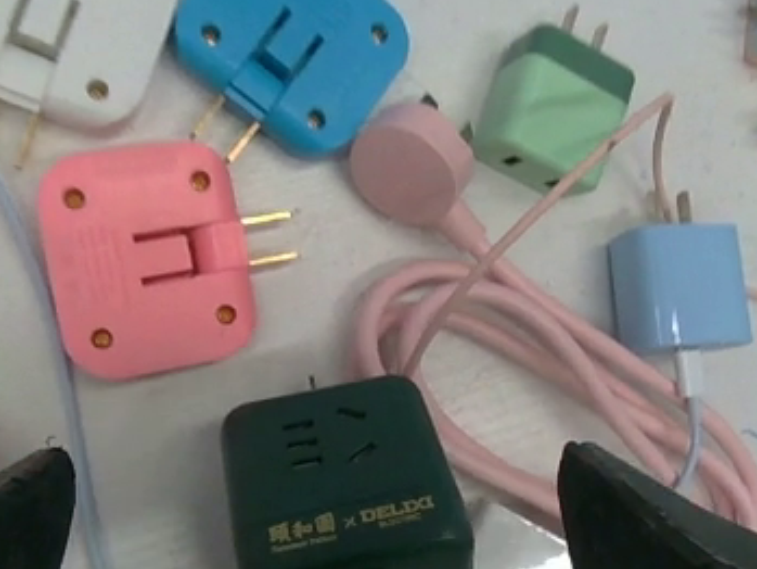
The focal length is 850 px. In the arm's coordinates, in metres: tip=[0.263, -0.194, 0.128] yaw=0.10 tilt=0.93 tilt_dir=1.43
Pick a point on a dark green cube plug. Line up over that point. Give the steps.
Dark green cube plug: at (348, 513)
Spot straight below the gripper: (241, 427)
Offset right in the picture ≈ 0.019 m
Offset up in the picture ≈ -0.018 m
Picture right, in the arm's axes = (cos(yaw), sin(yaw)) = (cos(0.10), sin(0.10)) = (0.995, 0.100)
Picture up, in the arm's axes = (-sin(yaw), cos(yaw)) = (-0.100, 0.995)
Move = offset right * picture right + offset up * picture up = 0.019 * (0.995, 0.100) + (-0.018) * (-0.100, 0.995) = (0.021, -0.016) m
New position = tip + move = (0.263, -0.194) + (0.021, -0.016) = (0.284, -0.210) m
Length of the move = sqrt(0.021^2 + (-0.016)^2) = 0.026 m
Already lined up (within 0.02 m)? 0.026 >= 0.02, so no
